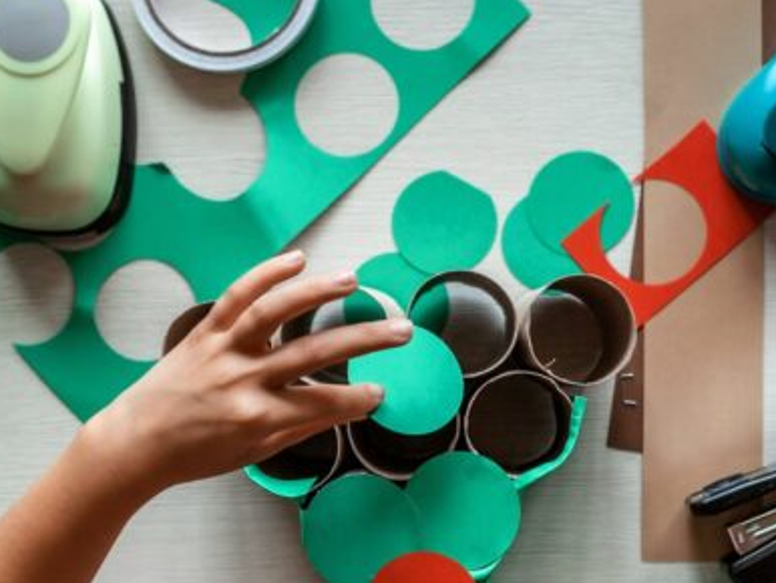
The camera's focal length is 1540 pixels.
Q: If you measured straight from the point at 242,47 to the cut paper scrap seen at 710,206 with a ruler, what would you get (millimetres)?
A: 216mm
Q: So how far away from us is the cut paper scrap seen at 710,206 in this picture (millimetres)?
A: 670mm
Q: From where this photo was taken, how far away is the point at 268,393 (millimetres)?
A: 585mm
Q: Please report the distance between the lens and the point at 433,467. Use millimetres.
A: 624mm
Q: Please report the distance between the lens and the point at 242,47. Use millimetres.
A: 682mm
Q: From the camera's point of view, is the point at 65,350 more than 1000mm away? (Y/N)
A: N
Q: How far are the point at 268,393 and the point at 65,350 from each other (millimetres)?
A: 132mm
